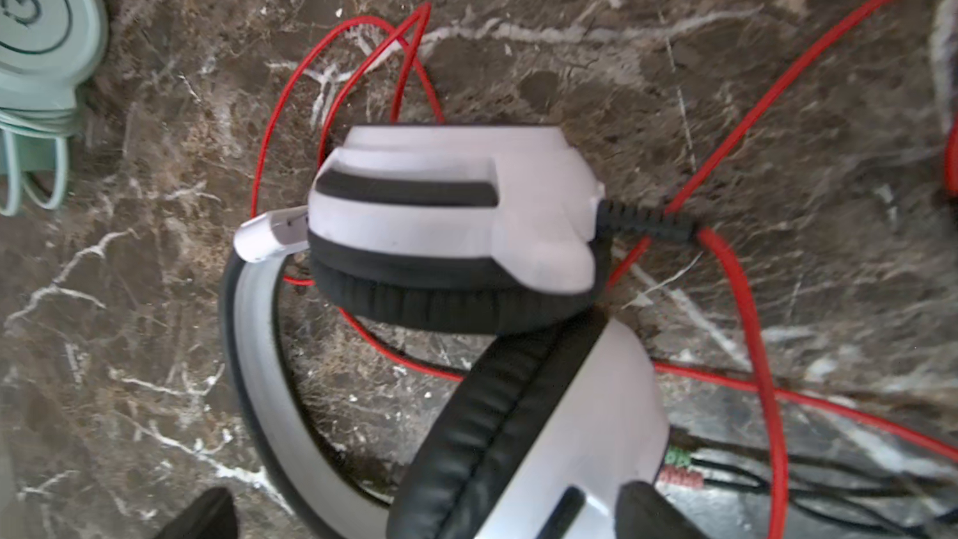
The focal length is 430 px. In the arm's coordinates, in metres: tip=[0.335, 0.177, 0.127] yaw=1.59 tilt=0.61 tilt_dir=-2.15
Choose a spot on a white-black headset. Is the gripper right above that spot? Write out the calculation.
White-black headset: at (479, 228)
Going straight down, the gripper lands at: (453, 471)
Gap right in the image ≈ 0.003 m
Gap up in the image ≈ 0.056 m
Image right, in the arm's axes = (cos(yaw), sin(yaw)) = (cos(1.59), sin(1.59)) = (-0.019, 1.000)
Image up, in the arm's axes = (-sin(yaw), cos(yaw)) = (-1.000, -0.019)
Move = gap right × image right + gap up × image up = 0.003 × (-0.019, 1.000) + 0.056 × (-1.000, -0.019) = (-0.056, 0.002) m
New position = tip + move = (0.335, 0.177) + (-0.056, 0.002) = (0.279, 0.179) m
Distance to move = √((-0.056)² + 0.002²) = 0.056 m
Lined up (within 0.02 m)? 0.056 ≥ 0.02, so no
